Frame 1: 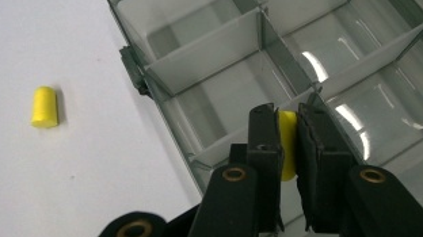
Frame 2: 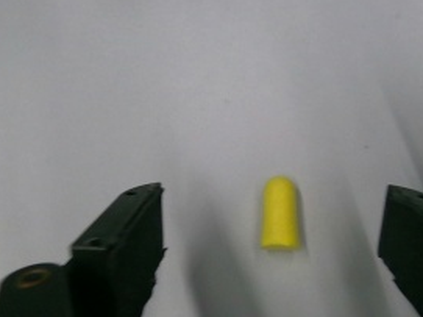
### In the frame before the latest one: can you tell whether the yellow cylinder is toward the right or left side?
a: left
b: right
a

